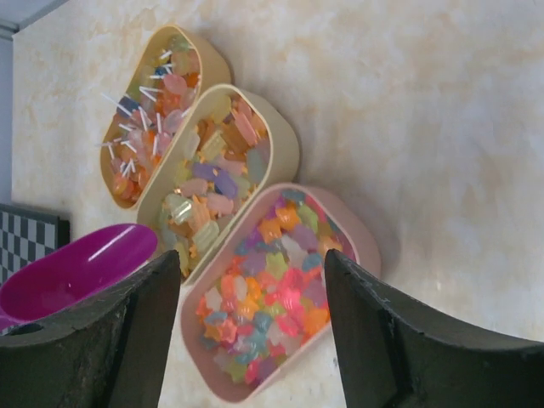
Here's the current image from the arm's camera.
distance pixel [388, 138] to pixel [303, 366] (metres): 0.192
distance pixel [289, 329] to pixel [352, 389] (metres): 0.187
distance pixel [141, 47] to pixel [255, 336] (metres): 0.354
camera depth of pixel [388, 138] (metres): 0.254
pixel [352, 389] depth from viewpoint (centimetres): 10.8
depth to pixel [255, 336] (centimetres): 30.8
